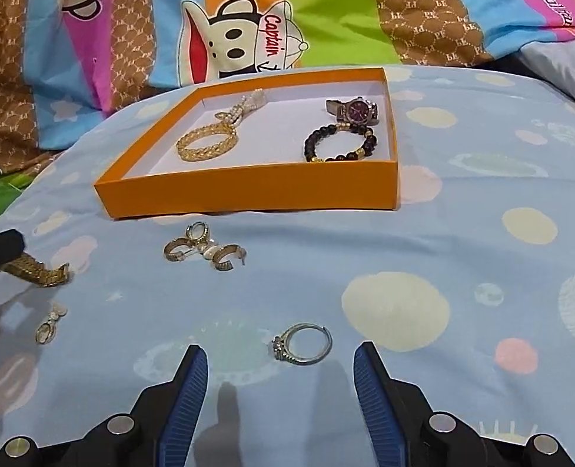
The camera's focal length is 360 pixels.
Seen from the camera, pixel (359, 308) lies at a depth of 15.8cm.
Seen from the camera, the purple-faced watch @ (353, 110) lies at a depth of 30.0cm.
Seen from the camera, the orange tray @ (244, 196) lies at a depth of 22.2cm.
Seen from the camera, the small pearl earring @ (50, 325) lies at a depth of 18.7cm.
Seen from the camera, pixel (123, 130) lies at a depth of 42.4cm.
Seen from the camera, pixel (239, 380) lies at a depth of 14.2cm.
